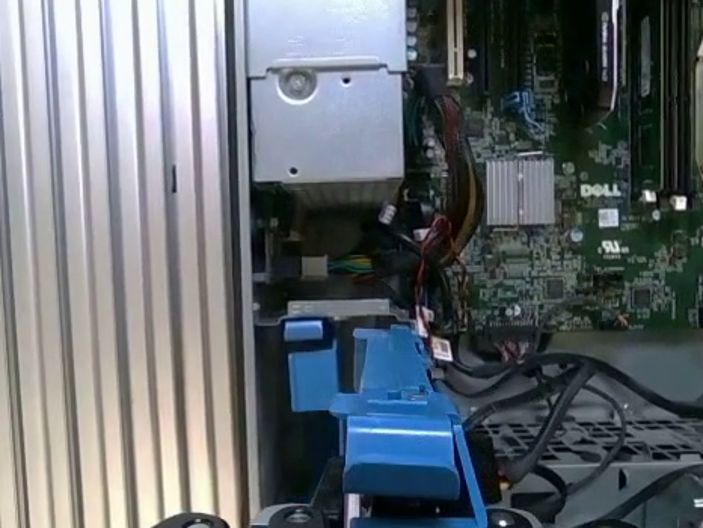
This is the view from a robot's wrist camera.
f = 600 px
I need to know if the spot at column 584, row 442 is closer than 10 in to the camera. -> No.
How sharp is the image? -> Slightly soft and grainy
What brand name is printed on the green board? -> The board is printed with the name DELL.
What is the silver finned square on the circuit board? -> It is a heatsink.
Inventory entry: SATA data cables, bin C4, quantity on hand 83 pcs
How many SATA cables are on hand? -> 83 pcs
